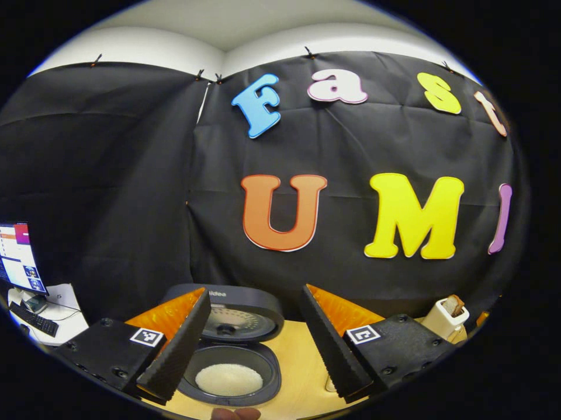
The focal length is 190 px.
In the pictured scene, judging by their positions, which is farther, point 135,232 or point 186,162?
point 186,162

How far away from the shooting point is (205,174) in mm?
746

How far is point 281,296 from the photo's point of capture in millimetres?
620

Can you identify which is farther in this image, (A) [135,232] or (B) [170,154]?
(B) [170,154]

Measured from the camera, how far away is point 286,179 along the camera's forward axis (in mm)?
652

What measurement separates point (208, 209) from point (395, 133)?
778 millimetres

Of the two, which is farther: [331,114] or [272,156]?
[272,156]

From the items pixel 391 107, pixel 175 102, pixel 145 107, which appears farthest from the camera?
pixel 175 102

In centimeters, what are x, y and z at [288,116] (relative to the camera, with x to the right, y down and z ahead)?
(4.1, -40.9, 63.5)

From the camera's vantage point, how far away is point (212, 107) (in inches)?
30.53

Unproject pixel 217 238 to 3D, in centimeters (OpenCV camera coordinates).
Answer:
(-25.6, 13.3, 71.9)

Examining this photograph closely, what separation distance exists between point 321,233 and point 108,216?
81.0cm

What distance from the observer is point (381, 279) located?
495 millimetres

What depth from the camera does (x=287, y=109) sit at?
63.1cm

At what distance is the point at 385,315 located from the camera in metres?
0.497

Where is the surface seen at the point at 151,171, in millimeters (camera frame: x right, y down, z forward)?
(-534, -188, 625)

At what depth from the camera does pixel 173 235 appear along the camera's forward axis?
2.333 ft

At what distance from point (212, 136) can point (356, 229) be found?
2.463 ft

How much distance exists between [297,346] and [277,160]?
2.449 ft

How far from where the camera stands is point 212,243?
0.731 metres

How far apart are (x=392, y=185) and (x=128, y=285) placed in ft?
3.560

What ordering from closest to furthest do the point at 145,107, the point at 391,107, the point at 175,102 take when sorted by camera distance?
the point at 391,107 → the point at 145,107 → the point at 175,102

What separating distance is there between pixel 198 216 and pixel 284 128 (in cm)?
54.7
